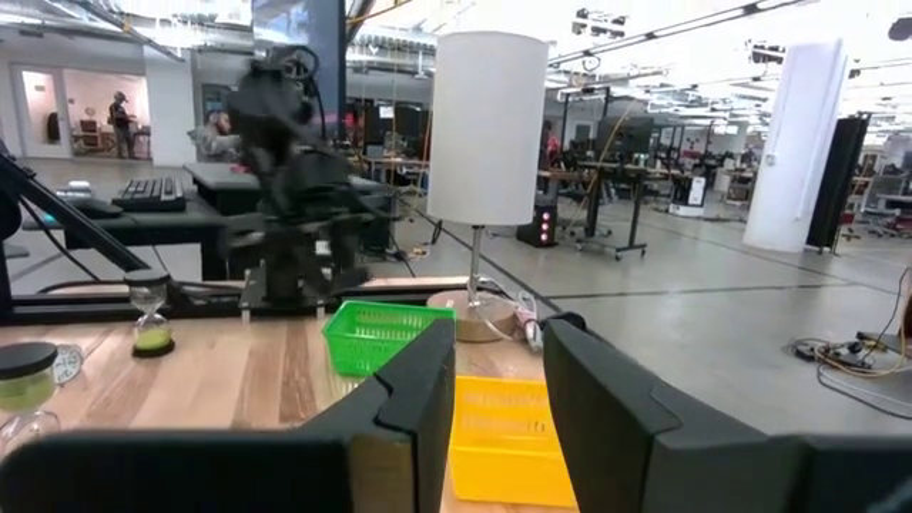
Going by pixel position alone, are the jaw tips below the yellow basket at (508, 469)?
No.

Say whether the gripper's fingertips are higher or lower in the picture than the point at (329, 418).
Higher.

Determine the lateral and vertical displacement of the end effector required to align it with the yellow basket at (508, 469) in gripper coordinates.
2.8 cm right and 21.9 cm down.

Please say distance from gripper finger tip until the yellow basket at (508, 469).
28.4 cm.

